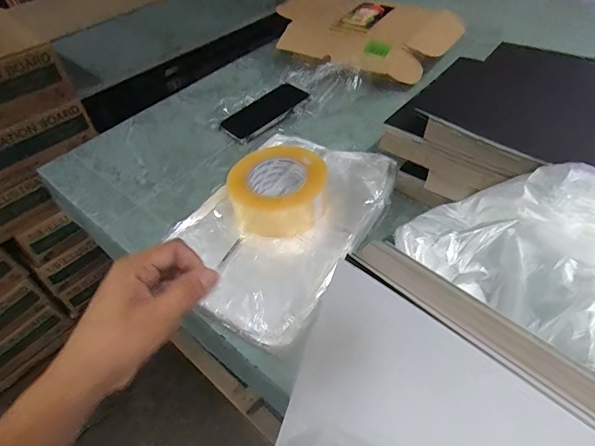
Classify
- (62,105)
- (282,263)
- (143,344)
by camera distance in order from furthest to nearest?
(62,105) > (282,263) > (143,344)

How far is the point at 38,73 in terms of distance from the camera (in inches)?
40.08

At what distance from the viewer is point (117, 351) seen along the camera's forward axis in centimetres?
24.9

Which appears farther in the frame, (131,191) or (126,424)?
(126,424)

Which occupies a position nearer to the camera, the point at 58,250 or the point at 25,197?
the point at 25,197

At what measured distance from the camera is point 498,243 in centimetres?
39.0

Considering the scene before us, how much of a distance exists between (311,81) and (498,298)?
0.544 m

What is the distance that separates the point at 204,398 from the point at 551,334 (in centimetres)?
115.3

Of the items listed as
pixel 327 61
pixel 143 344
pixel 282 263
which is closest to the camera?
pixel 143 344

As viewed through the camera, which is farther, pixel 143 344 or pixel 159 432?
pixel 159 432

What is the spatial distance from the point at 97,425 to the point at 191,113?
42.41 inches

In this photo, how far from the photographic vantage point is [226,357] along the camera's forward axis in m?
1.048

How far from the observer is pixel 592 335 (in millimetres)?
318

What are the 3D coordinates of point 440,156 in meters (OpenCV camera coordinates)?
(0.186, -0.087, 0.517)

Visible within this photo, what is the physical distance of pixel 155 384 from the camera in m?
1.302

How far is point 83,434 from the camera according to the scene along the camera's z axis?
127.6 cm

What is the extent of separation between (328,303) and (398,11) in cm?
77.9

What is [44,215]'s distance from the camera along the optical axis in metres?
1.158

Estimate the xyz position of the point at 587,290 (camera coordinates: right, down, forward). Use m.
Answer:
(0.239, 0.056, 0.329)

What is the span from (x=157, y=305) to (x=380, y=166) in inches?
16.27

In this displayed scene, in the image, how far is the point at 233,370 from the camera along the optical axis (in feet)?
3.441

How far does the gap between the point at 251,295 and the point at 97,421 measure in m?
1.147

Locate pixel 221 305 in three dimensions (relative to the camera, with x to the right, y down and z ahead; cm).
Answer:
(-8.7, 9.5, 45.8)
